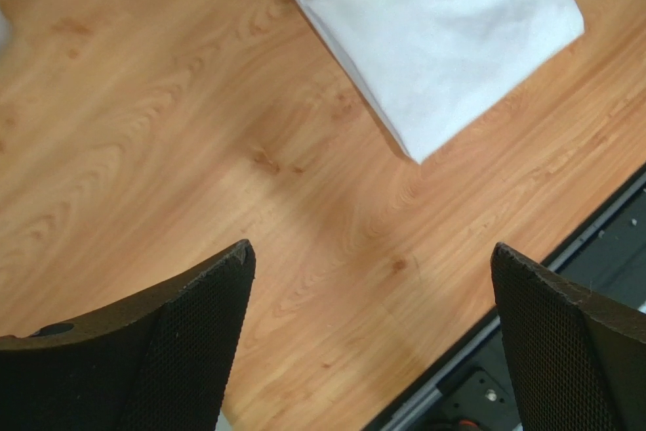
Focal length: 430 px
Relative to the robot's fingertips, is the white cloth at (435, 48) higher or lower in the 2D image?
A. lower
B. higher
B.
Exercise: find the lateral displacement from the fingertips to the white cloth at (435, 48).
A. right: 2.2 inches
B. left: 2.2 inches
A.
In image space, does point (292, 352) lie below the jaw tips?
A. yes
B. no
A.
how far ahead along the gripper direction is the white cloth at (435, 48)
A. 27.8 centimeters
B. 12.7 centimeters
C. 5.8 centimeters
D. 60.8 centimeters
A.
